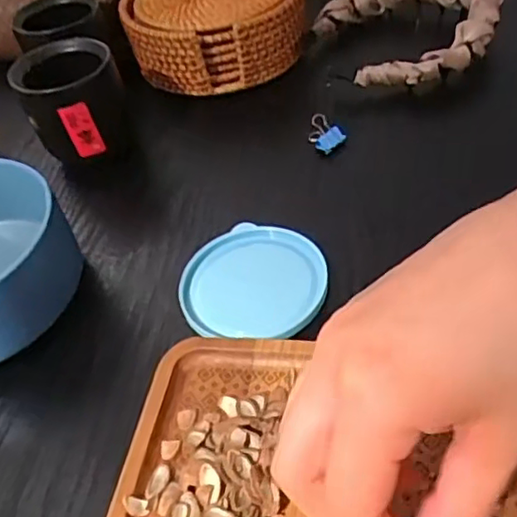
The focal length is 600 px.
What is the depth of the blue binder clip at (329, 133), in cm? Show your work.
Opposite edges: (311, 117), (345, 143)
Physical size ≈ 3.0 cm
Apparent size = sqrt((345 - 311)^2 + (143 - 117)^2) = 43 px
Distance = focal length * physical size / apparent size = 600 * 3.0 / 43 = 41.9 cm
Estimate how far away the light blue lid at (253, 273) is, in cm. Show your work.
Opposite edges: (179, 281), (328, 280)
Physical size ≈ 8.5 cm
Apparent size = sqrt((328 - 179)^2 + (281 - 280)^2) = 149 px
Distance = focal length * physical size / apparent size = 600 * 8.5 / 149 = 34.2 cm
